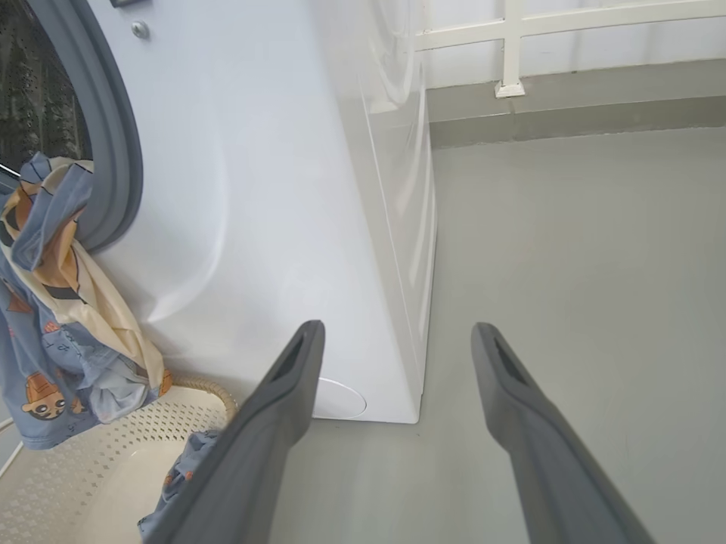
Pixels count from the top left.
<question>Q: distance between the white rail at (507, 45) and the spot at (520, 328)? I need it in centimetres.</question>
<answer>70.4 centimeters.</answer>
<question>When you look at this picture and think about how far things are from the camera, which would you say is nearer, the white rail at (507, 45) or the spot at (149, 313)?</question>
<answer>The spot at (149, 313).</answer>
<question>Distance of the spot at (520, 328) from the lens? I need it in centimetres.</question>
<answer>51.1 centimeters.</answer>
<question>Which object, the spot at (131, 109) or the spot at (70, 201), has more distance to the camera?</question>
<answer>The spot at (70, 201).</answer>
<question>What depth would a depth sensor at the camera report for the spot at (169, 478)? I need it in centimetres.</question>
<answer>39.7 centimeters.</answer>
